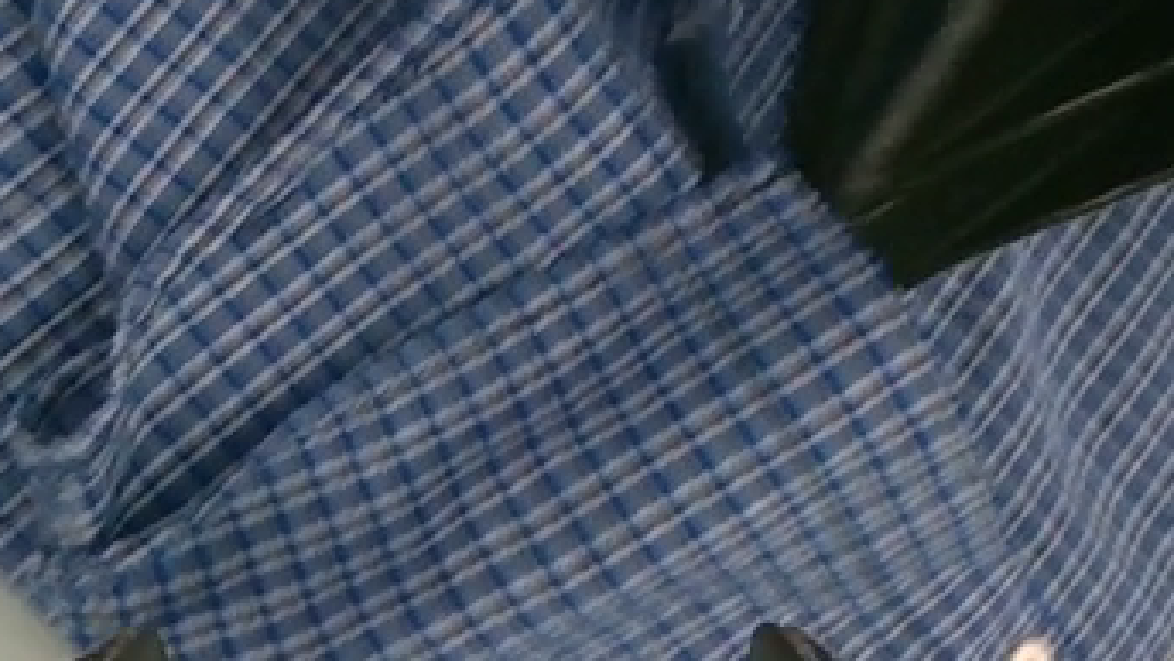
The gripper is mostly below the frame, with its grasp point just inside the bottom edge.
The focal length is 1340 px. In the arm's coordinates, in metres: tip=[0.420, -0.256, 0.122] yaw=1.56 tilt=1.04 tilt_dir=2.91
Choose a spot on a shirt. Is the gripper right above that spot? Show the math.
Shirt: pixel (217, 94)
Where the gripper would land: (275, 636)
Gap right in the image ≈ -0.013 m
Gap up in the image ≈ 0.094 m
Image right, in the arm's axes = (cos(yaw), sin(yaw)) = (cos(1.56), sin(1.56)) = (0.011, 1.000)
Image up, in the arm's axes = (-sin(yaw), cos(yaw)) = (-1.000, 0.011)
Move = gap right × image right + gap up × image up = -0.013 × (0.011, 1.000) + 0.094 × (-1.000, 0.011) = (-0.094, -0.012) m
New position = tip + move = (0.420, -0.256) + (-0.094, -0.012) = (0.326, -0.268) m
Distance to move = √((-0.094)² + (-0.012)²) = 0.095 m
Lined up (within 0.02 m)? 0.095 ≥ 0.02, so no
